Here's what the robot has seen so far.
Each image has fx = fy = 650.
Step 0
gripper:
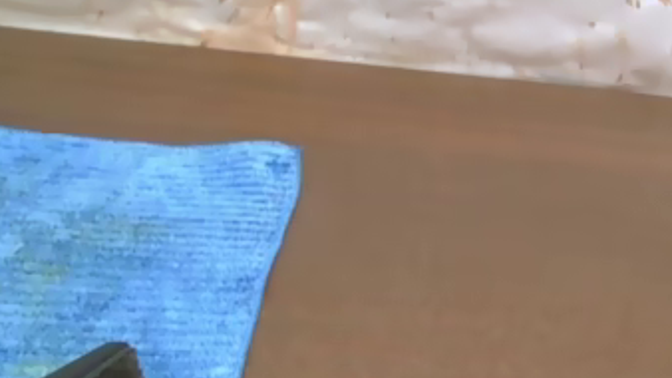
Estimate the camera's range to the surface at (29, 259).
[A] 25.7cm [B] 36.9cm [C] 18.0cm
B
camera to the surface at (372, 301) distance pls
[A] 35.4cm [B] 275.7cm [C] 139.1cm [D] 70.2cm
A
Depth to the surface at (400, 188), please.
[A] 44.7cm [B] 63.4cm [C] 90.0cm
A
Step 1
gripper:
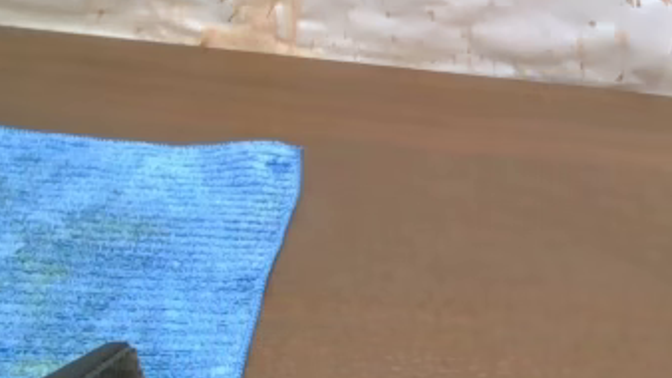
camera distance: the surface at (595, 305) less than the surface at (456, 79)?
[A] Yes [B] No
A
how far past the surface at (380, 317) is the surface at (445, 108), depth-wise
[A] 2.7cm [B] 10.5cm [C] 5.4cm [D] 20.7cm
D
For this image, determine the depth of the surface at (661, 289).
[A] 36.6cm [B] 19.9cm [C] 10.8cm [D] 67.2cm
A
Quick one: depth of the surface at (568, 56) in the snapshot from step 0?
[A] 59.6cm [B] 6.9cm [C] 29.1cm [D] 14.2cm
A
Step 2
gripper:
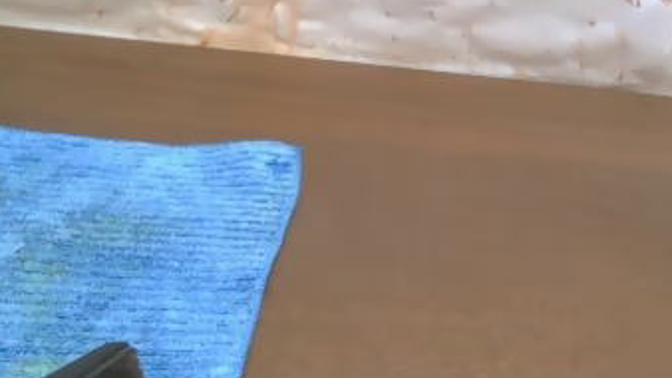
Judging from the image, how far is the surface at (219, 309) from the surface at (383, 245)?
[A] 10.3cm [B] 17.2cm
A
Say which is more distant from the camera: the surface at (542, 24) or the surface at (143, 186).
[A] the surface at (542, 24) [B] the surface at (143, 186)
A
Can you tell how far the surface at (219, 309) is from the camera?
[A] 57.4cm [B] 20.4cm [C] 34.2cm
C
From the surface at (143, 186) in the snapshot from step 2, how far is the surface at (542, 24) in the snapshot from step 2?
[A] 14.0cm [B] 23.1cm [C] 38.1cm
C
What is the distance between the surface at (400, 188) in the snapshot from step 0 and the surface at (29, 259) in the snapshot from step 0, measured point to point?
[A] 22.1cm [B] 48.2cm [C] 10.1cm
A
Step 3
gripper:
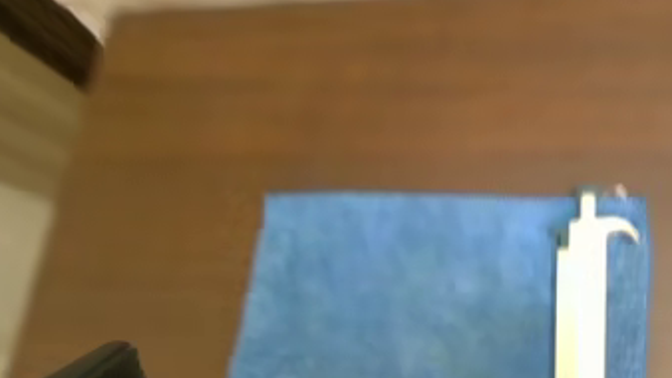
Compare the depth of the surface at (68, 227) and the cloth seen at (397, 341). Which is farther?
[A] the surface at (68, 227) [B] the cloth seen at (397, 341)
A
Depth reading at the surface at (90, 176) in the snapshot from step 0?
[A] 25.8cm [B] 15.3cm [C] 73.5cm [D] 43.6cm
D
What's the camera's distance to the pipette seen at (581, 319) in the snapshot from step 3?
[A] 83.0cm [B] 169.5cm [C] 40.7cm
C
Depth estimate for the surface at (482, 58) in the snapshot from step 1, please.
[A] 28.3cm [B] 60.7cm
B
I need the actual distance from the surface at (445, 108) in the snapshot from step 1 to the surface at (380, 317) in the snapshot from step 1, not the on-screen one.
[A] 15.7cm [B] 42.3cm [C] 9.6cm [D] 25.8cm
D
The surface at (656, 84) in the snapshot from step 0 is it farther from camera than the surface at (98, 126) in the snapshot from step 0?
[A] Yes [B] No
A
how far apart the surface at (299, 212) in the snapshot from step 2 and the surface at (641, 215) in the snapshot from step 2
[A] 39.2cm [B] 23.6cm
B
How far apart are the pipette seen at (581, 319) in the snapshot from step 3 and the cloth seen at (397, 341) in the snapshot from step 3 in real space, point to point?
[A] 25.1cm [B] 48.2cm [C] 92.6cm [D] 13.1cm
D
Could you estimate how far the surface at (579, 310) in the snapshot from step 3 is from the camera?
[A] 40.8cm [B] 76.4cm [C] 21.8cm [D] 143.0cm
A
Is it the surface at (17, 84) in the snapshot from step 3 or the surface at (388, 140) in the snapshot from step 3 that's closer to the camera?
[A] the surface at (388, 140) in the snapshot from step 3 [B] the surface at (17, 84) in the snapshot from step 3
A
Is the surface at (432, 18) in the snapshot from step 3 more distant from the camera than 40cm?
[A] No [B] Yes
B
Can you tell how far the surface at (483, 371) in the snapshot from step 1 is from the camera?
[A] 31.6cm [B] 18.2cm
A
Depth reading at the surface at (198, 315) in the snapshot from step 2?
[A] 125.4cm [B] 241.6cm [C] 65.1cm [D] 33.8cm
D
